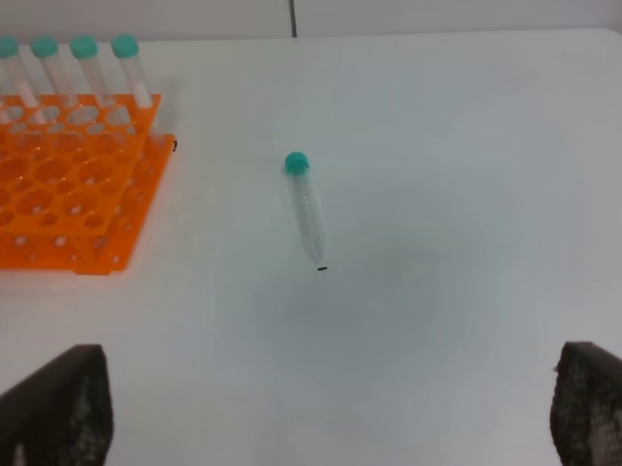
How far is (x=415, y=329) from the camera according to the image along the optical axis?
421mm

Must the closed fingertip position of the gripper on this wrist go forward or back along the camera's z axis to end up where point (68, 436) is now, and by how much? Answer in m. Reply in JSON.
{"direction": "back", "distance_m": 0.019}

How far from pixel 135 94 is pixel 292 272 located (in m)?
0.21

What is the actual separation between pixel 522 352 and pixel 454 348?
4.5cm

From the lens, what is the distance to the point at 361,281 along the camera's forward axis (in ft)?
1.49

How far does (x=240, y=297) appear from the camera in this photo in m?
0.45

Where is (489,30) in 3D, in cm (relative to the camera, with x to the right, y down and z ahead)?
(20.4, -23.4, 66.9)

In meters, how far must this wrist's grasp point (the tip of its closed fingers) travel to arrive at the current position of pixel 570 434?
0.05

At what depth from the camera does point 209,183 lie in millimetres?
541

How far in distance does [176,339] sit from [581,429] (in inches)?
14.07

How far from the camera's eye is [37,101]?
513 mm

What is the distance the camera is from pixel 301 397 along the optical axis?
39.4 centimetres

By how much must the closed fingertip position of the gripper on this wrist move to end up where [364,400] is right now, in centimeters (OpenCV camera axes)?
(3.2, 7.8, 26.9)

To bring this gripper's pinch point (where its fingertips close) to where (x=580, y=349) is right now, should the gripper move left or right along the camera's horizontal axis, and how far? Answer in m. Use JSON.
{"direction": "right", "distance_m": 0.047}

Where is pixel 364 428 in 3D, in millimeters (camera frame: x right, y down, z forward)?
(36, 123, 376)

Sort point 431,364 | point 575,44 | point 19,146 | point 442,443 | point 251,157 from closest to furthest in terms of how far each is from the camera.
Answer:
point 442,443 < point 431,364 < point 19,146 < point 251,157 < point 575,44

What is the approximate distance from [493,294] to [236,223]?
0.714 feet

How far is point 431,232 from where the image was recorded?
0.48 m

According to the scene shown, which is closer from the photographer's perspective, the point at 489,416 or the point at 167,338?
the point at 489,416

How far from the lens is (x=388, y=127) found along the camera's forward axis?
22.52 inches

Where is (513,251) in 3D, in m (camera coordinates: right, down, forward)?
(0.160, 0.012, 0.460)

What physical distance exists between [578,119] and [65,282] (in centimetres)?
48.0

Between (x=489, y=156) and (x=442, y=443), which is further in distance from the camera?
(x=489, y=156)

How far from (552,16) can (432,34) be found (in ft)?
0.42

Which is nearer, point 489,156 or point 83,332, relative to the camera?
point 83,332

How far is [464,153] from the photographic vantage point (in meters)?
0.54

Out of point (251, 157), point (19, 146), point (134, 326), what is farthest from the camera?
point (251, 157)
